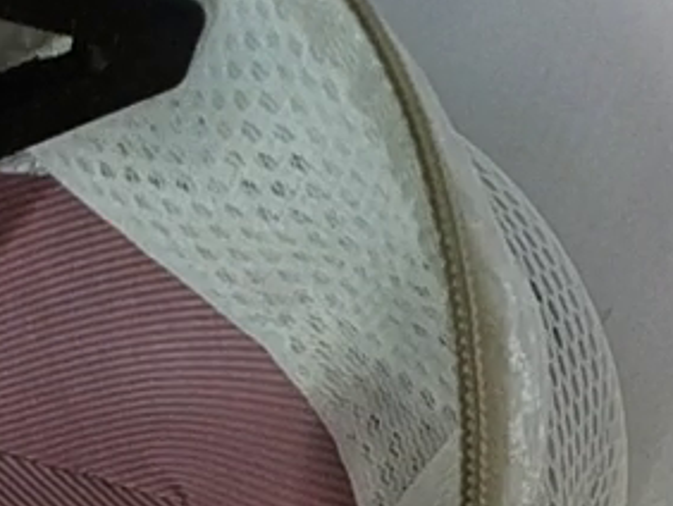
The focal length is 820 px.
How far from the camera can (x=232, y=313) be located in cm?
14.0

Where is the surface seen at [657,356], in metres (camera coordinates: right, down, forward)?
(0.070, 0.023, 0.170)

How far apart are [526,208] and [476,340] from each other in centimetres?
10.9

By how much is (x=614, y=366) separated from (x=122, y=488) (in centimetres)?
10.6

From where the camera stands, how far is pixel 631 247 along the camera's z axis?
6.90 inches

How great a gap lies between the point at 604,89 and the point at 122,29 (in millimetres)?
119

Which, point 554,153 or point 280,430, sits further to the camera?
point 554,153

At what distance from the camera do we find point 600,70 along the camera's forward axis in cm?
18.2

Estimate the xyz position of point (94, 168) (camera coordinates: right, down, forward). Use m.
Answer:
(-0.042, -0.014, 0.137)

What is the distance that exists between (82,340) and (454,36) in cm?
11.7

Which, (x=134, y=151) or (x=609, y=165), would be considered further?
(x=609, y=165)

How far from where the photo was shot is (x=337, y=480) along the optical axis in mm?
139

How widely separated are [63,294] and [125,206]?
0.075 ft

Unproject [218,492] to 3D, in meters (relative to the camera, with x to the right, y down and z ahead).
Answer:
(-0.021, 0.044, 0.144)

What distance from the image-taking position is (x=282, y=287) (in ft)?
0.43

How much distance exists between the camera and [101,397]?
0.15 m

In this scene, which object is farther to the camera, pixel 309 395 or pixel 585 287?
pixel 585 287

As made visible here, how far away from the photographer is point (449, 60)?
0.20 meters

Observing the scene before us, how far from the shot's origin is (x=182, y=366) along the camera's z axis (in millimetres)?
145

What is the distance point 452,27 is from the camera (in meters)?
0.20
